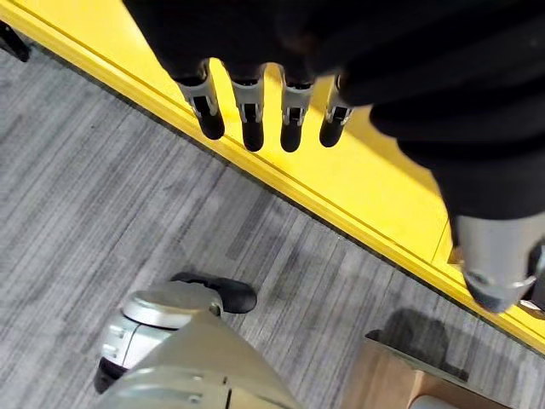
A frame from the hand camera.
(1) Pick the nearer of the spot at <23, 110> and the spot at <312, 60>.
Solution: The spot at <312, 60>.
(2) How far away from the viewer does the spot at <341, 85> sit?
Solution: 66 mm.
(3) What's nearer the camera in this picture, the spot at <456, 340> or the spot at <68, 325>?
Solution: The spot at <68, 325>.
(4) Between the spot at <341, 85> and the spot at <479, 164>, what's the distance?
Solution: 35 mm.
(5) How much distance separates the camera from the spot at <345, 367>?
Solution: 608 mm.
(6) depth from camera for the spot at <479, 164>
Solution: 52 mm.
